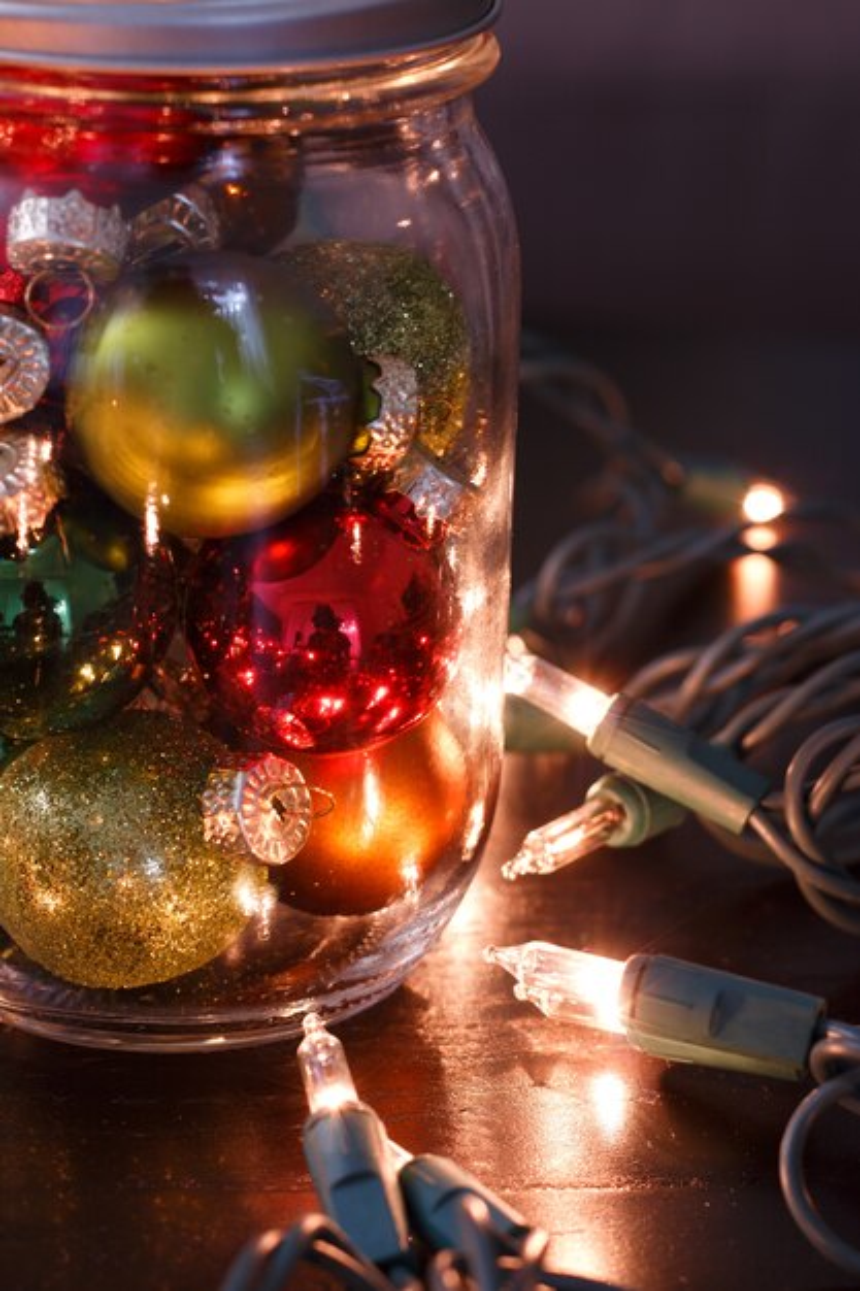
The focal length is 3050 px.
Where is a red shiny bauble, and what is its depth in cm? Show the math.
Pixel: (322, 630)
Edge pixels: (186, 630), (454, 627)
Span in pixels = √((454 − 186)² + (630 − 627)²) = 268 px
Actual span ≈ 3.7 cm
Depth = focal length × actual span / span in pixels = 3050 × 3.7 / 268 = 42.1 cm
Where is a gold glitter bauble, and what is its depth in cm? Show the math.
Pixel: (397, 320)
Edge pixels: (335, 240), (465, 407)
Span in pixels = √((465 − 335)² + (407 − 240)²) = 212 px
Actual span ≈ 3.0 cm
Depth = focal length × actual span / span in pixels = 3050 × 3.0 / 212 = 43.2 cm
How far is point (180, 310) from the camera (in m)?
0.41
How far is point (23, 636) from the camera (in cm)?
42.3
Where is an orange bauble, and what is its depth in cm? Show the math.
Pixel: (378, 821)
Edge pixels: (302, 908), (454, 737)
Span in pixels = √((454 − 302)² + (908 − 737)²) = 229 px
Actual span ≈ 3.4 cm
Depth = focal length × actual span / span in pixels = 3050 × 3.4 / 229 = 45.3 cm
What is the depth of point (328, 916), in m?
0.46
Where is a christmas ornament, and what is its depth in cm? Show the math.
Pixel: (213, 394)
Edge pixels: (71, 372), (355, 419)
Span in pixels = √((355 − 71)² + (419 − 372)²) = 288 px
Actual span ≈ 3.9 cm
Depth = focal length × actual span / span in pixels = 3050 × 3.9 / 288 = 41.3 cm
